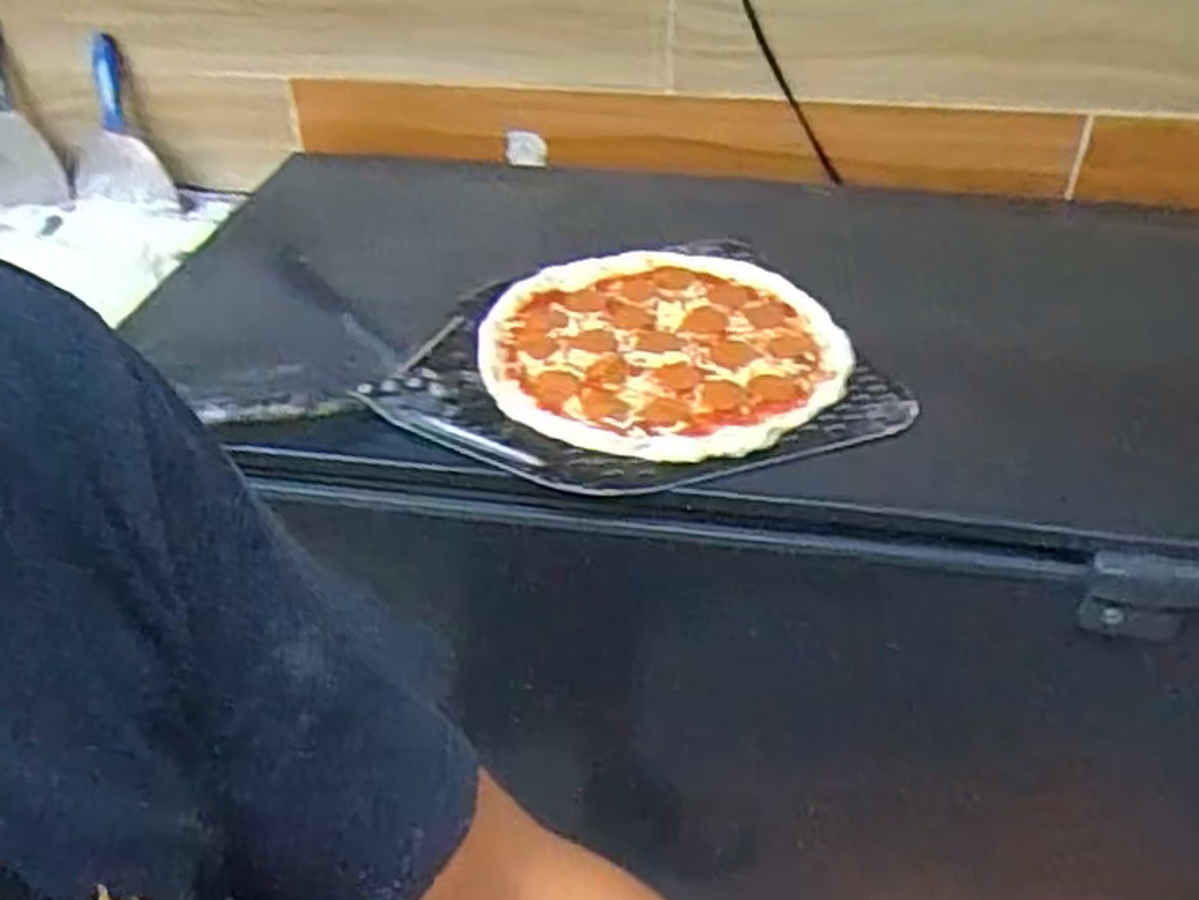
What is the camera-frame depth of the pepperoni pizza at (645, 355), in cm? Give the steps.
Opposite edges: (477, 360), (857, 360)
Physical size parallel to the image plane ~ 34.1 cm
Size in pixels = 857 - 477 = 380 px
Focal length ~ 1050 px
Depth = focal length * physical size / size in pixels = 1050 * 34.1 / 380 = 94.2 cm
